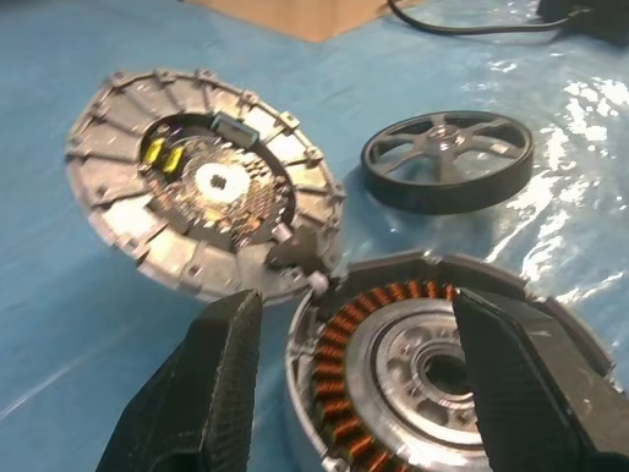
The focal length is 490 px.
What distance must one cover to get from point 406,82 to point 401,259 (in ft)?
0.808

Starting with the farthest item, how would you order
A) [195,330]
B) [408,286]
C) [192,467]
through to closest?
[408,286] > [195,330] > [192,467]

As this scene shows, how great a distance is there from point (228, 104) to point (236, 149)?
2.0 centimetres

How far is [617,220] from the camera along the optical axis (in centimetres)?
25.7

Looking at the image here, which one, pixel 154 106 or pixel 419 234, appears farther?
pixel 419 234

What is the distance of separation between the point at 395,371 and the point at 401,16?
0.431 m

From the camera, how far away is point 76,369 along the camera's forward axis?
0.507 feet

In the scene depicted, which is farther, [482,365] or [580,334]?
[580,334]

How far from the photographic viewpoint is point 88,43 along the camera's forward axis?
1.225 ft

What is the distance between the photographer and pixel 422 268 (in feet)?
0.545

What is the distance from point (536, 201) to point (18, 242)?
253 mm

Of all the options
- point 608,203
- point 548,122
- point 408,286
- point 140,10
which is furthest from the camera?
point 140,10

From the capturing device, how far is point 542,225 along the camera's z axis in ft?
0.812

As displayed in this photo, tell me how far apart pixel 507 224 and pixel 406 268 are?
105mm

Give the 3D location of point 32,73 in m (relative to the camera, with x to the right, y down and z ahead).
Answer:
(-0.187, -0.108, 0.319)

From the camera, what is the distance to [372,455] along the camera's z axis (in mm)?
116

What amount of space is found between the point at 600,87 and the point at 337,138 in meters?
0.247

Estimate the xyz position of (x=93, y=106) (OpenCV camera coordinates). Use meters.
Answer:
(-0.066, -0.039, 0.144)

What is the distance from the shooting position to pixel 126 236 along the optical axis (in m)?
0.124

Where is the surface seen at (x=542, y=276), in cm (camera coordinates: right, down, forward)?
(10.4, 1.9, 21.8)

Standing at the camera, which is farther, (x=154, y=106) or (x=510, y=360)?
(x=154, y=106)

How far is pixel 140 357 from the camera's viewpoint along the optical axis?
160mm

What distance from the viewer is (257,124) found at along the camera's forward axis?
18.4cm
